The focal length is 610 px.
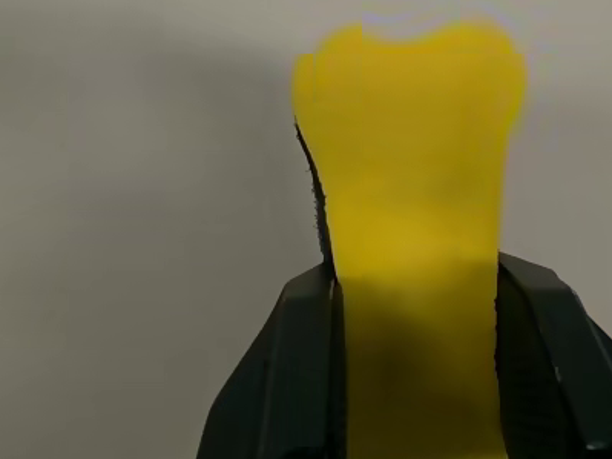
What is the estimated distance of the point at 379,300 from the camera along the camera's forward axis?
3.40 inches

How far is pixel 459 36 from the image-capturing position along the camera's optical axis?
0.280ft

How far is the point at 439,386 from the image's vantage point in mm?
87

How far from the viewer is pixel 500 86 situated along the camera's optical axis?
85mm

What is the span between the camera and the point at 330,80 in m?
0.086

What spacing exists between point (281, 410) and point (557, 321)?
0.035 metres

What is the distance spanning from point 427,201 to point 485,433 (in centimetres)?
3.5

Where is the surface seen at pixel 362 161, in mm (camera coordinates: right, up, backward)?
(8, 10, -86)

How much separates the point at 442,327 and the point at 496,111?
0.105ft

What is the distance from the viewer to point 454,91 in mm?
85

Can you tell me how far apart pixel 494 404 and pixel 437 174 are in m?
0.035

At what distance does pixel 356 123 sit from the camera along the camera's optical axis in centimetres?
8.6

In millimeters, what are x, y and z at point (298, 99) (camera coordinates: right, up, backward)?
(-1, 19, -87)

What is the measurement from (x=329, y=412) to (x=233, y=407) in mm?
11

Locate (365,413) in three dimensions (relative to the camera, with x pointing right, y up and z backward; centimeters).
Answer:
(0.9, -2.7, -8.8)

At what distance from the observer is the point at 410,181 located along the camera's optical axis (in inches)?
3.38

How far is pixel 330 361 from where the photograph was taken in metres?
0.071
